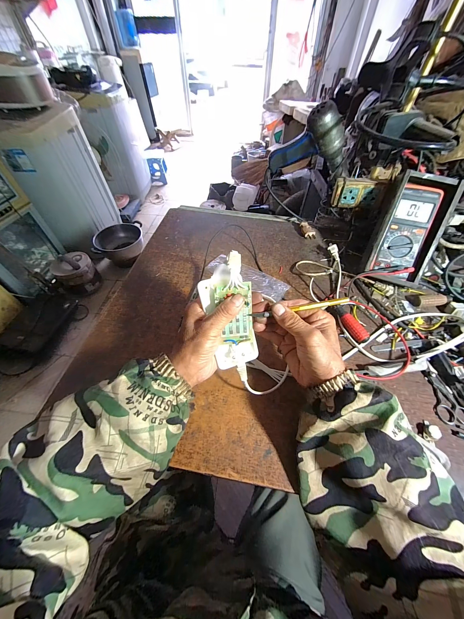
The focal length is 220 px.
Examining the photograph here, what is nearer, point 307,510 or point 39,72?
point 307,510

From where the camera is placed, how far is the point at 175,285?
47.2 cm

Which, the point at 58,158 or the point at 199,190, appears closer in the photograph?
the point at 58,158

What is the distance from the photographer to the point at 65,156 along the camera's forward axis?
1262 mm

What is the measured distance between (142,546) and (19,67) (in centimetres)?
199.6

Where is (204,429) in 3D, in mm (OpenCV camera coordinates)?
(-39, 168, 315)

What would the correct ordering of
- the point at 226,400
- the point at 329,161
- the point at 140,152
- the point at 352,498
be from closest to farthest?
the point at 352,498
the point at 226,400
the point at 329,161
the point at 140,152

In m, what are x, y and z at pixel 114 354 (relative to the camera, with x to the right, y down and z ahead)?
(-0.196, 0.075, 0.376)

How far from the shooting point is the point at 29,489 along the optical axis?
212mm

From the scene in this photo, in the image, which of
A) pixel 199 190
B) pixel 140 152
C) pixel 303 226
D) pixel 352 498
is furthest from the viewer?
pixel 199 190

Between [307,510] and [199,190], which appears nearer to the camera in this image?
[307,510]

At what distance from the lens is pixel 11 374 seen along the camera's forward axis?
3.684 ft

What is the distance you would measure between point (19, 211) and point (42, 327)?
0.634 metres

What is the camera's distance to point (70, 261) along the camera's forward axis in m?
1.318

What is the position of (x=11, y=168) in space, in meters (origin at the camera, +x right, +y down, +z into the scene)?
(-1.113, -0.713, 1.133)

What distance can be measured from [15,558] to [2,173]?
1.600 metres

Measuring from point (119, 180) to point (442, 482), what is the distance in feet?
7.978

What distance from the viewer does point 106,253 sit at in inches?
63.35

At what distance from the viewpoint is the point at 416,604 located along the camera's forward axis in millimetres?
203

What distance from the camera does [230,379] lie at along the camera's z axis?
357mm

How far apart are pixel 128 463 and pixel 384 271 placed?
548 millimetres

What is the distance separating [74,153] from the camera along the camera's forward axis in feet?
4.331

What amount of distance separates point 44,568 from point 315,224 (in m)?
0.748
